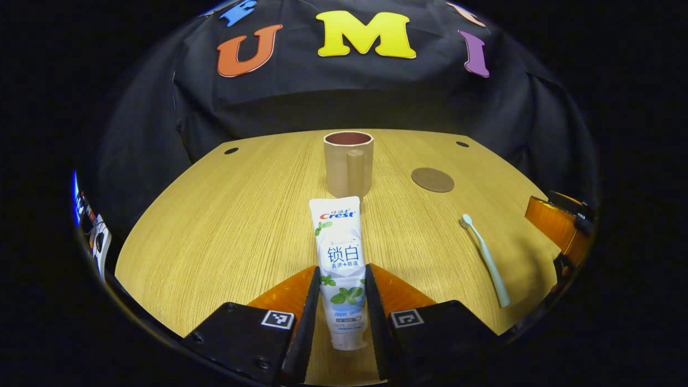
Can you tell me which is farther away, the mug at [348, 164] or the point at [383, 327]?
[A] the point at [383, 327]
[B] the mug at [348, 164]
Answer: [B]
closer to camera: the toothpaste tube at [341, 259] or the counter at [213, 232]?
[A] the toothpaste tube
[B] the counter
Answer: [A]
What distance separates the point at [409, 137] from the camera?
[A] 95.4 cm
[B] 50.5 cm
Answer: [B]
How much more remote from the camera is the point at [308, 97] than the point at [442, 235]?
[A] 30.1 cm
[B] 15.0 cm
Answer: [A]
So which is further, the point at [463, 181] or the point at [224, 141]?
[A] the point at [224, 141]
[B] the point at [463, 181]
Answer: [A]
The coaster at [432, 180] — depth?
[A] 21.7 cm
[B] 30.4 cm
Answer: [B]
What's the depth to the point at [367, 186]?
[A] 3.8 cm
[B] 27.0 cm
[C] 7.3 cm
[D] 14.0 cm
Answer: [B]
